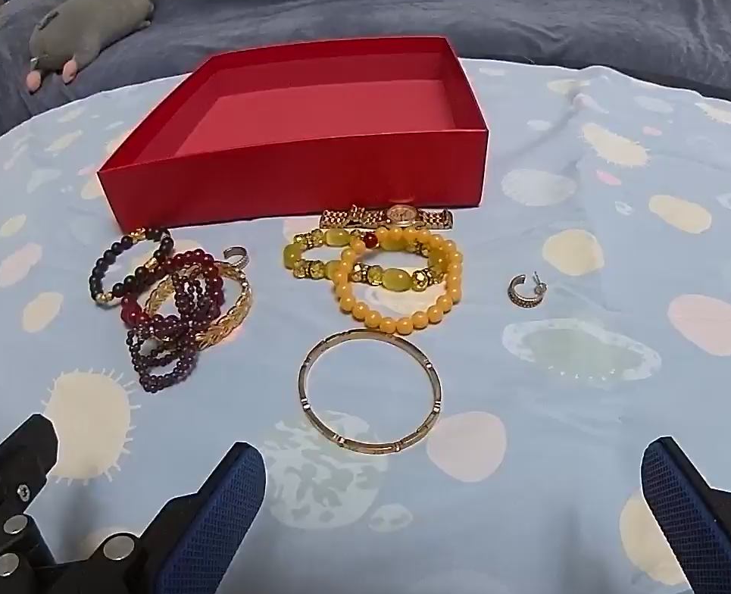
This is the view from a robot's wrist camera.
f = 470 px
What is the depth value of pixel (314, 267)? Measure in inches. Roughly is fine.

About 9 inches.

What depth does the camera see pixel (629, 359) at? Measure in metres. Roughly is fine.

About 0.18 metres.

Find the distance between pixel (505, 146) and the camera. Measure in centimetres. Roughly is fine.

About 33 centimetres.

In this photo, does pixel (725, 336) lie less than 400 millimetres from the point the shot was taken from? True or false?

True.

